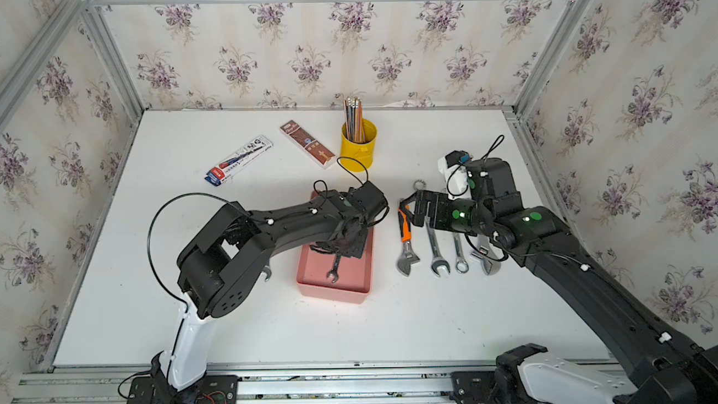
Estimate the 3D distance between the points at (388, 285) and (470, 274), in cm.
18.8
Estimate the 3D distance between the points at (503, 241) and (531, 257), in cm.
4.1
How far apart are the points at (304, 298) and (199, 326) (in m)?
0.361
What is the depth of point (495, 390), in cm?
73.0
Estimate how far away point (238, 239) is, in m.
0.563
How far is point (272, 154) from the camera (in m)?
1.126
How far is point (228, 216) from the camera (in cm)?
53.4
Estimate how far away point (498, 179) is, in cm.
61.3
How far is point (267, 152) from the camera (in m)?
1.120
